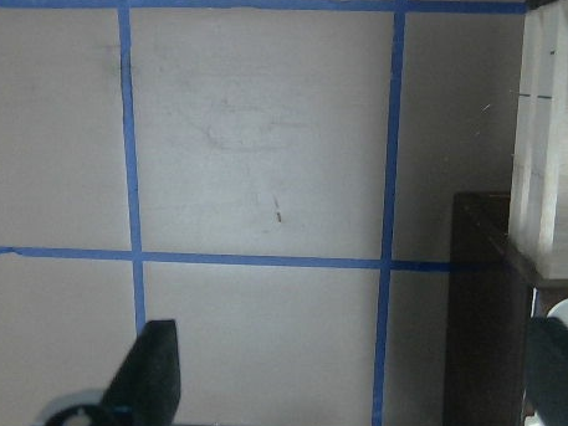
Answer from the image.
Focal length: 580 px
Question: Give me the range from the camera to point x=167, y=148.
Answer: about 21.0 inches

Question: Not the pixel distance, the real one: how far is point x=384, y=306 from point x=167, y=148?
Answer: about 10.0 inches

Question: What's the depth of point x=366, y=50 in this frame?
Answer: about 19.5 inches

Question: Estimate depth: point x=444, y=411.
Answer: about 22.9 inches

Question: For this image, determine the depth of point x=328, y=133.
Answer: about 20.4 inches

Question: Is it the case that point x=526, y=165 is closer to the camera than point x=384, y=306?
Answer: yep

